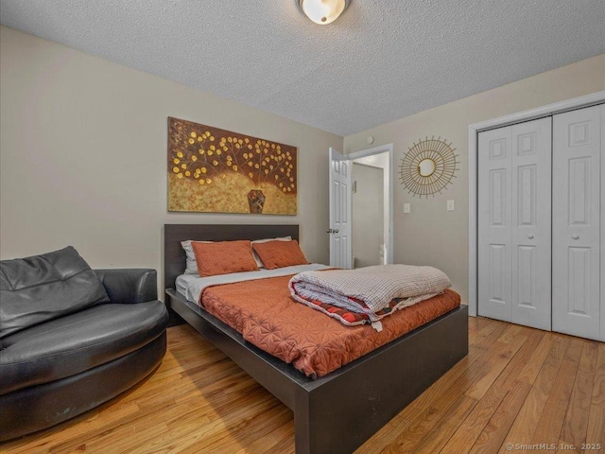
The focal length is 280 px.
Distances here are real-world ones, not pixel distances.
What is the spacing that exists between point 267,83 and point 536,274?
10.3ft

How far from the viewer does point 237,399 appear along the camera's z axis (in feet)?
5.08

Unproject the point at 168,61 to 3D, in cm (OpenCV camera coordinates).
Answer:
(-113, -140, 235)

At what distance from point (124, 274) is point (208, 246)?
77 centimetres

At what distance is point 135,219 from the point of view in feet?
8.29

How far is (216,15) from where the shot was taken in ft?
6.00

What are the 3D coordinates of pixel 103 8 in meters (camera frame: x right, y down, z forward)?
(-1.28, -1.40, 1.79)

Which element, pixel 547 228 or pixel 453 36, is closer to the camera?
pixel 453 36

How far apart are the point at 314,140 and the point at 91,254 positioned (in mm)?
2870

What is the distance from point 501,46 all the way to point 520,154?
40.8 inches

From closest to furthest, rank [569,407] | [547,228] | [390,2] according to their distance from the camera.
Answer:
[569,407] < [390,2] < [547,228]

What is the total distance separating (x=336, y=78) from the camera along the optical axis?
2600 mm

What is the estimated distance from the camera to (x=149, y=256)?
2604 millimetres

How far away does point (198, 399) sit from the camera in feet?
5.06

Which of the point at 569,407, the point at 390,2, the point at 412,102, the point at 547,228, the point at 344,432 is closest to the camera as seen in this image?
the point at 344,432

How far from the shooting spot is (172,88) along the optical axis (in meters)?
2.70

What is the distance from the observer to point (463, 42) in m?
2.07

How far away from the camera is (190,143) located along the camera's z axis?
2.78m

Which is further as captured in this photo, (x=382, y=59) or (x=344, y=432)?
(x=382, y=59)

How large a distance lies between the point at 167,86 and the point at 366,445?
3.14 meters

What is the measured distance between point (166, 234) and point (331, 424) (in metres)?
2.22

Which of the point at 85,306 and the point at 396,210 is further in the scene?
the point at 396,210

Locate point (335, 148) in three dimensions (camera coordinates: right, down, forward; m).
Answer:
(0.49, -1.17, 4.17)
